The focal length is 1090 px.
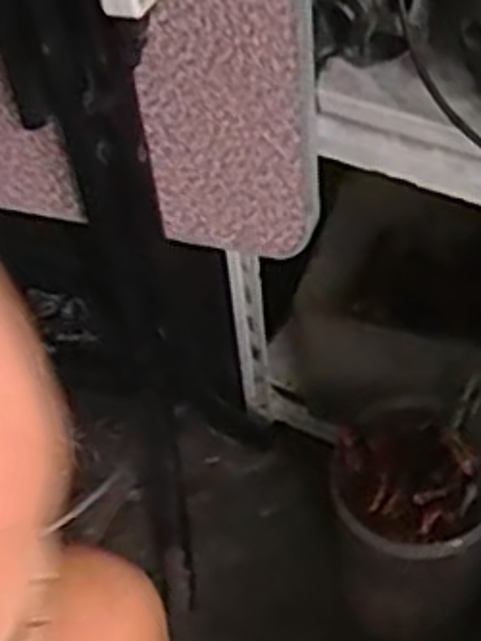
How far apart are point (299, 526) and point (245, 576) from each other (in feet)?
0.220

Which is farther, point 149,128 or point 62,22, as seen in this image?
point 149,128

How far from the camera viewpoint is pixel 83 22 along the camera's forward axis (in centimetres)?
61.0

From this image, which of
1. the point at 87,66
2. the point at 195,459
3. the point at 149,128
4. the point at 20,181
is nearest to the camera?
the point at 87,66

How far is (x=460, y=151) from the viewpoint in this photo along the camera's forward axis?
0.702 metres

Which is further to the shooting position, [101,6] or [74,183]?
[74,183]

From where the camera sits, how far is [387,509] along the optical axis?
789 mm

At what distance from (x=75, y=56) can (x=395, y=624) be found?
53.6cm

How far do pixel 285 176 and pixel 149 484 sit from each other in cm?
33.2

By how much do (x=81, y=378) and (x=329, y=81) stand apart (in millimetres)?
339

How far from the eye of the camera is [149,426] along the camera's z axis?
923 millimetres

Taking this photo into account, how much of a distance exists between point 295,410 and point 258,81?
17.70 inches

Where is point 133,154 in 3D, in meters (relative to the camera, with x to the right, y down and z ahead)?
(-0.069, -0.108, 0.714)

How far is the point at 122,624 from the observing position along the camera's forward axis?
0.494m

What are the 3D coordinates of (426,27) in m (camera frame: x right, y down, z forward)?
(0.124, -0.195, 0.721)

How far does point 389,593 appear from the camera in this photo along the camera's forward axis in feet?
3.001

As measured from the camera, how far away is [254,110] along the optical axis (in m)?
0.677

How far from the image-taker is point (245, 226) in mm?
742

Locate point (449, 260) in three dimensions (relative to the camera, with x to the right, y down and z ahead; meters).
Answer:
(0.200, -0.057, 1.033)

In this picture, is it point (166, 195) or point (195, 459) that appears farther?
point (195, 459)

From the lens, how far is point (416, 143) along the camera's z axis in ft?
2.346

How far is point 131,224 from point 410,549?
312 mm

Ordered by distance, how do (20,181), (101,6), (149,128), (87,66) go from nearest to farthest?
(101,6)
(87,66)
(149,128)
(20,181)
